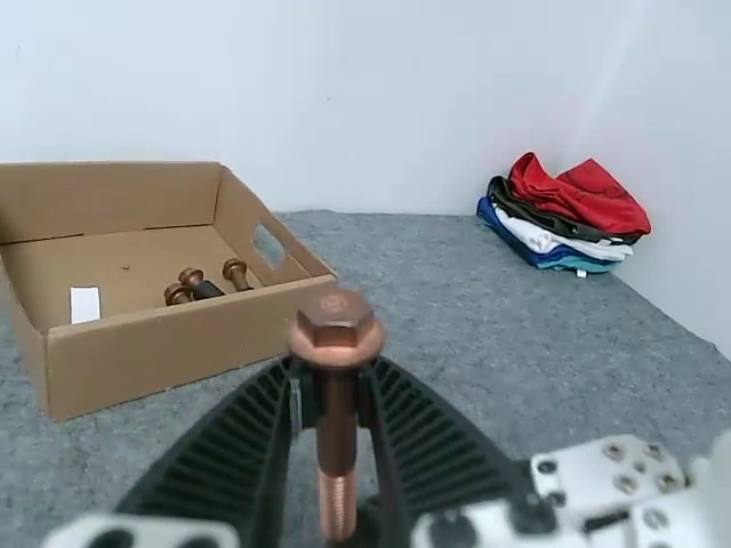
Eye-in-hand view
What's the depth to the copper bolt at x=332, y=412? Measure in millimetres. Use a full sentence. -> From where the picture was taken, the copper bolt at x=332, y=412 is about 128 mm away.
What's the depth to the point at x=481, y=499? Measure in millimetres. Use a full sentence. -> From where the picture was taken, the point at x=481, y=499 is about 80 mm away.
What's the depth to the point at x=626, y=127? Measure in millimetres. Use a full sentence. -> From where the picture was taken, the point at x=626, y=127 is about 734 mm away.
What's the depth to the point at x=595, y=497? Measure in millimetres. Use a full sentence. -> From where the picture was taken, the point at x=595, y=497 is about 138 mm away.
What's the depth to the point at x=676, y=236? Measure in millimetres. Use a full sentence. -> From where the picture was taken, the point at x=676, y=236 is about 690 mm away.
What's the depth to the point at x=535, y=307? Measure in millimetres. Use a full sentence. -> From where the picture was taken, the point at x=535, y=307 is about 586 mm away.
